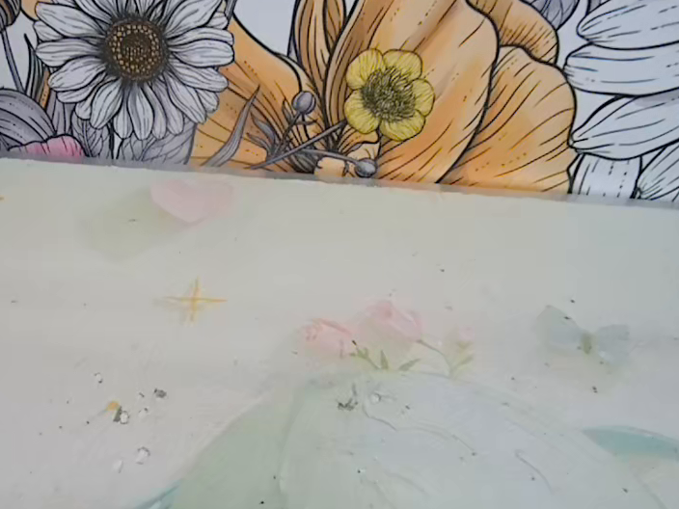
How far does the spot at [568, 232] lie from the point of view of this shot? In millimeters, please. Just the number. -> 418
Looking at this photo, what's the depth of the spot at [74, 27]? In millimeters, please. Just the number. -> 412
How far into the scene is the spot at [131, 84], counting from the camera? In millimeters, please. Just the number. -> 434
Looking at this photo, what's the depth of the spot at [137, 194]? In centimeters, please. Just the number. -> 39.1
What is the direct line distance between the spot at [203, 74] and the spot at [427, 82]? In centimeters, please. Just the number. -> 14.7
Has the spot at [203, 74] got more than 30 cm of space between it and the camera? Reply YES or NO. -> YES
